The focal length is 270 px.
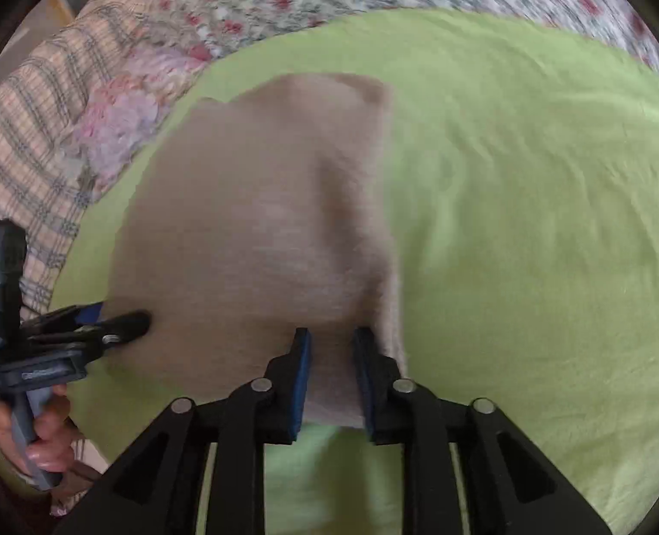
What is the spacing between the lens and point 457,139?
0.550 ft

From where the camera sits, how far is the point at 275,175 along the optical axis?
15.5cm

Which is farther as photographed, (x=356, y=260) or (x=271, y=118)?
(x=271, y=118)

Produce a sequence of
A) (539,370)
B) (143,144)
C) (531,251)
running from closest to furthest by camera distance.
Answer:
(539,370), (531,251), (143,144)

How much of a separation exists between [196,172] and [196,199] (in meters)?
0.029

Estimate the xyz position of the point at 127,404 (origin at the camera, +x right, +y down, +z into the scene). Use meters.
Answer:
(-0.143, 0.096, 0.128)

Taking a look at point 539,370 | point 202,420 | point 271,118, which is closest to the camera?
point 202,420

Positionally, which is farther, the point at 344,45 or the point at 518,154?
the point at 344,45

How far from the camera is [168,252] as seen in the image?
0.151 metres

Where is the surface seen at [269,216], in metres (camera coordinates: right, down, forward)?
(-0.034, -0.029, 0.145)

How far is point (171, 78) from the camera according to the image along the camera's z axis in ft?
1.337

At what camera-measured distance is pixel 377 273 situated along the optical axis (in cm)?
12.4

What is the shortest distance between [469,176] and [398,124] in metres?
0.082

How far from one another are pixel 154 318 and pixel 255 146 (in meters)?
0.135

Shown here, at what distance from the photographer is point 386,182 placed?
168mm

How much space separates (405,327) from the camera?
0.122 meters

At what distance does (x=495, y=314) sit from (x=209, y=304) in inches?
5.99

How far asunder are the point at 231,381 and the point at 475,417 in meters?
0.110

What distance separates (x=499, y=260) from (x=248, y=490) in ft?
0.492

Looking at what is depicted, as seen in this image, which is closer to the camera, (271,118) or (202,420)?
(202,420)

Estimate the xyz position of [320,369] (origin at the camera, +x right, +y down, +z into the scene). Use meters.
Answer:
(-0.004, 0.045, 0.112)

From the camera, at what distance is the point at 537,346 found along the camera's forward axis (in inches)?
4.02

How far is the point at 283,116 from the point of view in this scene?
0.180 metres
